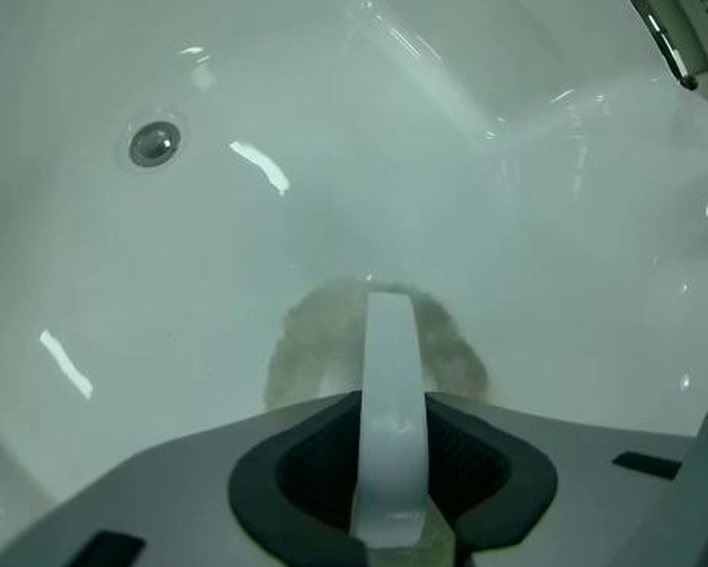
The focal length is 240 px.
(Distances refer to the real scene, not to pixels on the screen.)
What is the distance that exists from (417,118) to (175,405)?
64.6cm

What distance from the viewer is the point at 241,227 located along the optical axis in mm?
330

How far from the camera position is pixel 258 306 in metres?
0.32

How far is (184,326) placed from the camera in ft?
0.95

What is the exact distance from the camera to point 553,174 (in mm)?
354

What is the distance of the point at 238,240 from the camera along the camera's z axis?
32.6 centimetres

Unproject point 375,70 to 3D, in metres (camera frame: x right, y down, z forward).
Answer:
(0.035, -0.488, 0.430)

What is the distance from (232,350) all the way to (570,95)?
30.52 inches

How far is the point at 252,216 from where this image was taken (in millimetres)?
337

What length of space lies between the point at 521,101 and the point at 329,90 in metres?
0.41

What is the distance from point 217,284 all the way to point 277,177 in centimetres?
18.5

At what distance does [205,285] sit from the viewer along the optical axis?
1.000 ft

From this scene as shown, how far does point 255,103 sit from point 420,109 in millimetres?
333

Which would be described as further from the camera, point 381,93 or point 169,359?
point 381,93

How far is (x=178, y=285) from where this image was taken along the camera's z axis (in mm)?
293

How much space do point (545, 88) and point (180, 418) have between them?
86.0 centimetres

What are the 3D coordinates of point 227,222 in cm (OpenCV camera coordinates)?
(-18.5, -8.6, 32.3)

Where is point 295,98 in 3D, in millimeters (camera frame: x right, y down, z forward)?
(-118, -340, 372)

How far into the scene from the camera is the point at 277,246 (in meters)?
0.34

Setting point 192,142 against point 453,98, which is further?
point 453,98
